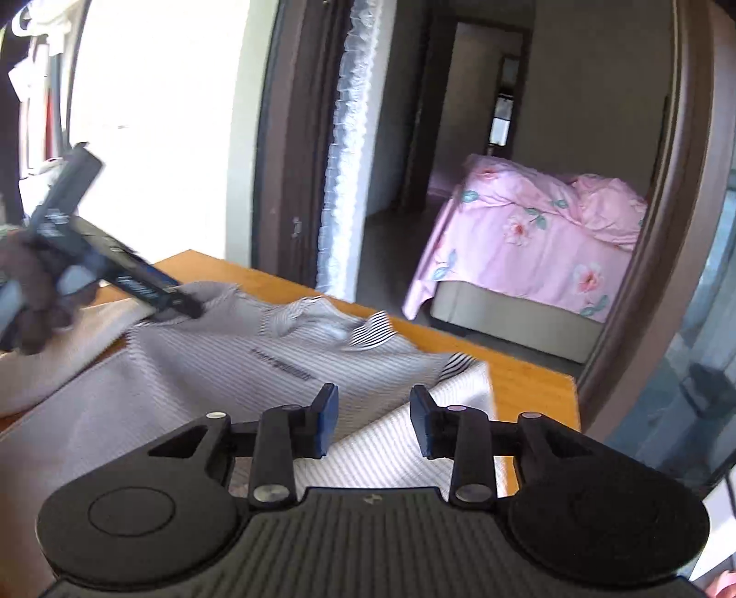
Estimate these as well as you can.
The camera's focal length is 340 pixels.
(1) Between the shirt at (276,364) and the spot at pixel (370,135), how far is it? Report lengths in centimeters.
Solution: 73 centimeters
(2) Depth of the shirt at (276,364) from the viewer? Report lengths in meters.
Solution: 0.27 meters
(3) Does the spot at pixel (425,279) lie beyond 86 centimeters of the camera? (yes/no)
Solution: Yes
